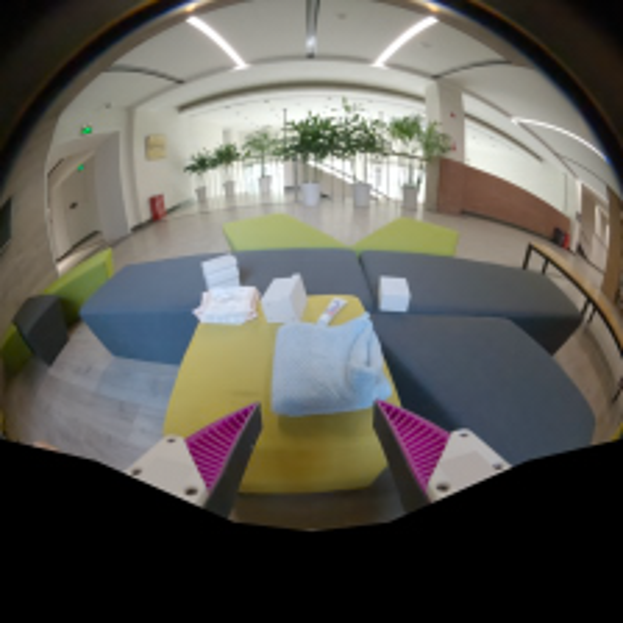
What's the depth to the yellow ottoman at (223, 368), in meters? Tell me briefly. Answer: It's about 0.449 m away.
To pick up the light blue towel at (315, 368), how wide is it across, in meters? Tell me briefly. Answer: I'd say 0.177 m.
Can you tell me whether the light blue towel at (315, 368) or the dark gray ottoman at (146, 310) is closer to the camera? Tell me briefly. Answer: That would be the light blue towel.
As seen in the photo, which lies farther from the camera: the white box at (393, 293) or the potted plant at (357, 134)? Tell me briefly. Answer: The potted plant lies farther out.
